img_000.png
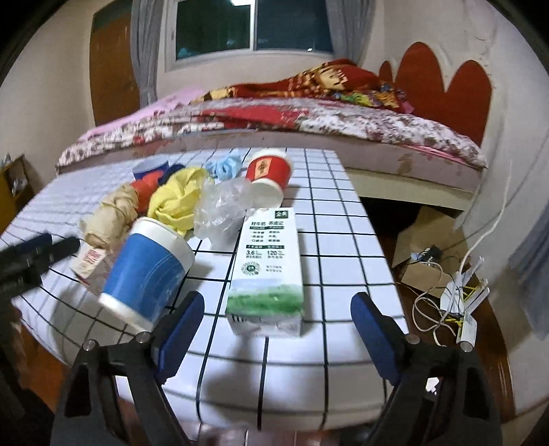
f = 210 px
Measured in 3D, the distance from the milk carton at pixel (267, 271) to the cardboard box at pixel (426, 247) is 93.8 cm.
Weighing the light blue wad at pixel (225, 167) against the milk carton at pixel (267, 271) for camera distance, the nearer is the milk carton.
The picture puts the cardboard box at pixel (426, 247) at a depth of 77.8 cm.
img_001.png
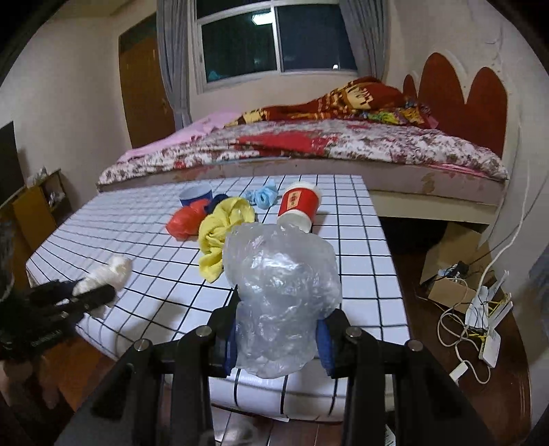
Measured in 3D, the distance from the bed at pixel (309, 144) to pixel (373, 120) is 83.5 cm.
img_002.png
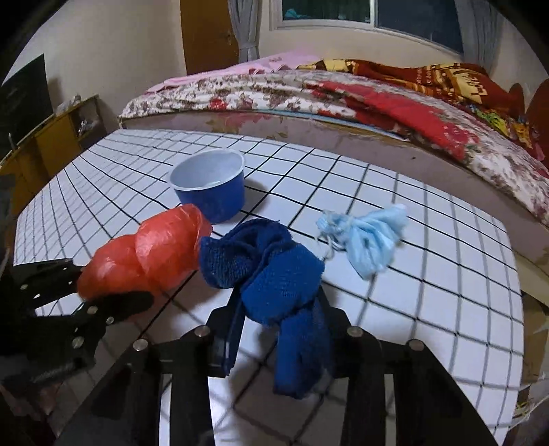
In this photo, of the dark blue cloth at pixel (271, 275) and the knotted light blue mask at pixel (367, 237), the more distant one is the knotted light blue mask.
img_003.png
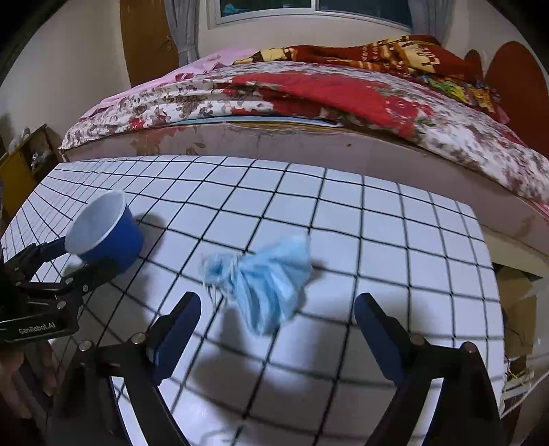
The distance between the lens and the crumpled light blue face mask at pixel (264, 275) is 12.3 cm.
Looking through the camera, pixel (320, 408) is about 8.6 cm away.
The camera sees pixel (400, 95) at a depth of 25.3 cm.
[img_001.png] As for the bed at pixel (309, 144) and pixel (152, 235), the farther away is the bed at pixel (309, 144).
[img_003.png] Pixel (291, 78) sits 27.2 cm from the camera.
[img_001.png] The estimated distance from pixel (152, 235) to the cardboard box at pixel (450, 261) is 111.2 cm.
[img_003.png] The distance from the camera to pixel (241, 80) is 26.4 cm.
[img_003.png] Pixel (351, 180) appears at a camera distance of 22.8 cm.
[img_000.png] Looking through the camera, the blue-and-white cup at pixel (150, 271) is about 14.2 cm away.
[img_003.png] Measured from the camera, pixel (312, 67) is 50.6 cm away.
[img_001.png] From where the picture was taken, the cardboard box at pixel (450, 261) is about 69.9 cm away.
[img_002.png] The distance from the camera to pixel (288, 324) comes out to 9.3 cm.
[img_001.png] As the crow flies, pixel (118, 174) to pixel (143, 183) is 19.0 cm.
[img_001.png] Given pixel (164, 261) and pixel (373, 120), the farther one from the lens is pixel (373, 120).
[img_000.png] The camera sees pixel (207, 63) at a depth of 151.1 cm.
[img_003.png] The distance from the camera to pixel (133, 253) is 16.6 cm.
